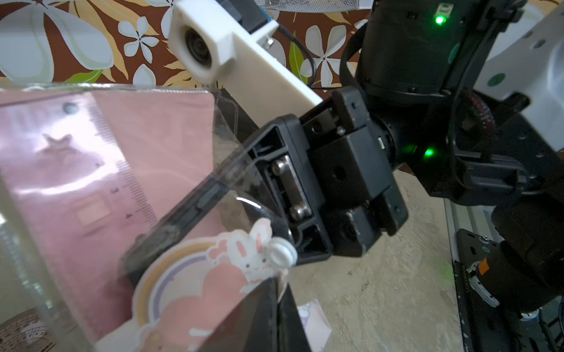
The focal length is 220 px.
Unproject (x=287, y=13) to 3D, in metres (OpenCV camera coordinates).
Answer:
(0.014, -0.383, 0.539)

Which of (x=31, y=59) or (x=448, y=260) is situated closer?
(x=448, y=260)

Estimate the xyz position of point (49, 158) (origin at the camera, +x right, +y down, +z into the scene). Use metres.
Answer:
(-0.077, -0.006, 0.071)

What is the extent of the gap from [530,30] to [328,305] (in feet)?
0.888

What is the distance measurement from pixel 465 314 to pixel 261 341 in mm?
340

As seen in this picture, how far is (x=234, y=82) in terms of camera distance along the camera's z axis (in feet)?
0.444

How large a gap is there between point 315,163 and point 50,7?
579 millimetres

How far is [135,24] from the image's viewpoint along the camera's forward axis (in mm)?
501

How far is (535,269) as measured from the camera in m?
0.232

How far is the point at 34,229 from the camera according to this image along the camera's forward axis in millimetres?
68

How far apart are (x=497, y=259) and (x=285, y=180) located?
1.081 feet

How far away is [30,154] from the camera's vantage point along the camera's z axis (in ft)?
0.224

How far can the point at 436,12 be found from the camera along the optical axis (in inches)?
4.19

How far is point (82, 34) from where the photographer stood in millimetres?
426

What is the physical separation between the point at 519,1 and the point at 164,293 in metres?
0.200

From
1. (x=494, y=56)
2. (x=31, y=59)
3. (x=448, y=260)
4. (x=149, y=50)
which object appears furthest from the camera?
(x=149, y=50)

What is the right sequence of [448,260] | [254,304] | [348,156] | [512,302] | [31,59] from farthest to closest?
[31,59] → [448,260] → [512,302] → [348,156] → [254,304]

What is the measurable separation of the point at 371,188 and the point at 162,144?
89 millimetres

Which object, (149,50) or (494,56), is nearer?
(494,56)

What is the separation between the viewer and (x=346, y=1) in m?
0.416

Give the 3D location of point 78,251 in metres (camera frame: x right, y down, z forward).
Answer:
(-0.070, 0.024, 0.074)

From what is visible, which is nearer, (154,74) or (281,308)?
(281,308)

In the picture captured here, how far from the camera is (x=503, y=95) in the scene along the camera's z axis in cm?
14.6
